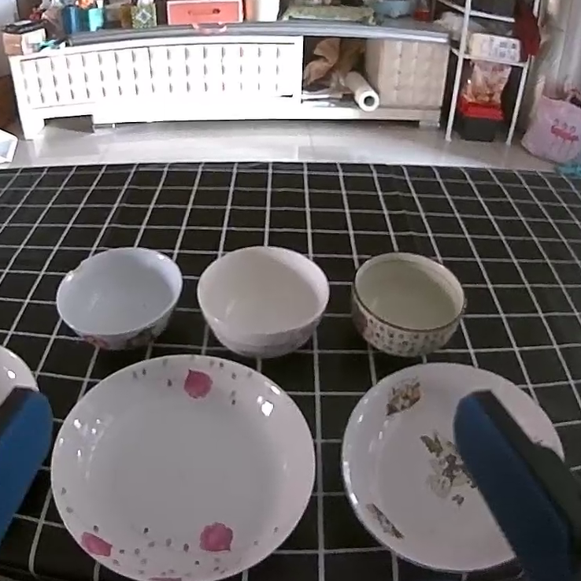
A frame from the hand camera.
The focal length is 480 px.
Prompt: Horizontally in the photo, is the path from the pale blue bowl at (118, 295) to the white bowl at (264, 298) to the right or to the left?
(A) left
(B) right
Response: (B) right

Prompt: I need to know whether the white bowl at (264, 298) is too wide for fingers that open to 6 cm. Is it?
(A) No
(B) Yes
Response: (B) Yes

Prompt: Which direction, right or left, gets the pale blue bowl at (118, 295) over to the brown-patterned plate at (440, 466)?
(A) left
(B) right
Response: (B) right

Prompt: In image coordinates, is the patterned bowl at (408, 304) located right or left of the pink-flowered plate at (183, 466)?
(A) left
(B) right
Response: (B) right

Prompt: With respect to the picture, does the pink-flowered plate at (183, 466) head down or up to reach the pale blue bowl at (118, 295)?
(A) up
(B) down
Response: (A) up

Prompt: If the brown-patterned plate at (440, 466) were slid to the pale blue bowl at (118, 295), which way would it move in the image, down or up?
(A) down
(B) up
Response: (B) up

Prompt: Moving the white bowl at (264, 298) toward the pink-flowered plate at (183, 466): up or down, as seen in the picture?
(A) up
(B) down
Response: (B) down

